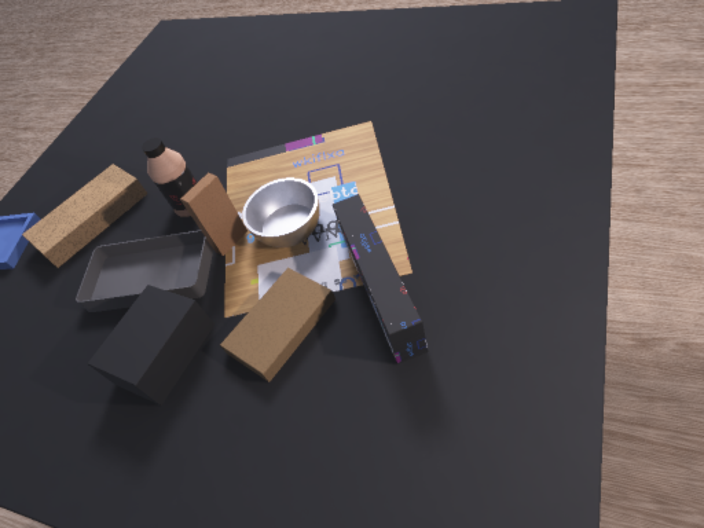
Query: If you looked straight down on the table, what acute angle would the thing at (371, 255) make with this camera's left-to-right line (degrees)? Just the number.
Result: 72
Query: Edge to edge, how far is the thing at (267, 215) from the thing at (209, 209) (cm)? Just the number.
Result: 1.0
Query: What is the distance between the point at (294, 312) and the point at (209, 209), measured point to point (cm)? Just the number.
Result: 19.2
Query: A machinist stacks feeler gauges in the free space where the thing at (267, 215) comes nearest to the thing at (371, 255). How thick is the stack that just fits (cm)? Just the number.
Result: 3.5
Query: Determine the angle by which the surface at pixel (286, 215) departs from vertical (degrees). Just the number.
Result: 90
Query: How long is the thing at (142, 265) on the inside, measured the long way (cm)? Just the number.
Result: 18.1
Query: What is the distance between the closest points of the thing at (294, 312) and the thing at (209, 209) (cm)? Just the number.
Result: 12.0
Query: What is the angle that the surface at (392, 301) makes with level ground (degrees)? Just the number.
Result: 0
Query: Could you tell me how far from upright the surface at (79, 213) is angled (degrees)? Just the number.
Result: 89
